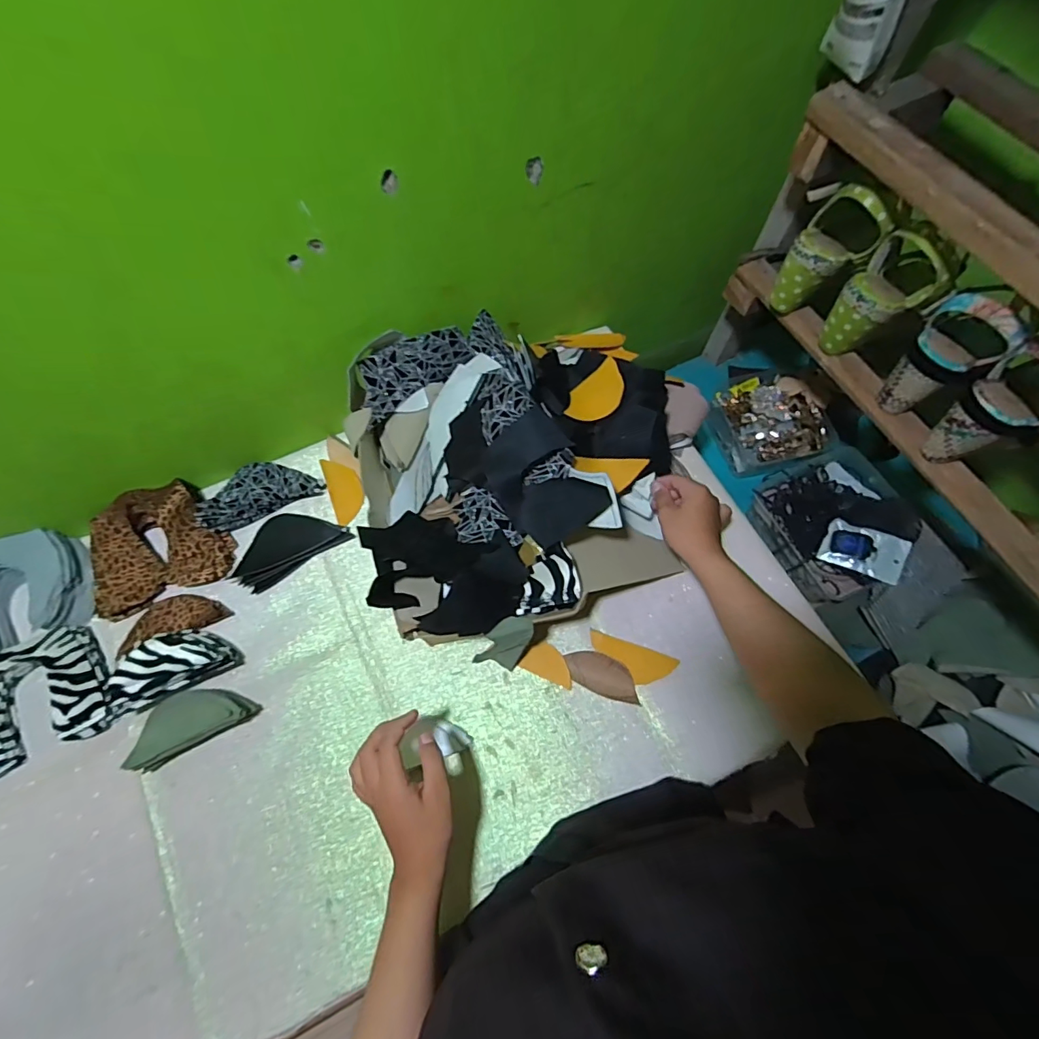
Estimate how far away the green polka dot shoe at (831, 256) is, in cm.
57.4
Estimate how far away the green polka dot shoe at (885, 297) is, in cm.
55.4
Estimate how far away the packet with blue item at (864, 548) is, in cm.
69.5
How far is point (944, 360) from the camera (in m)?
0.48
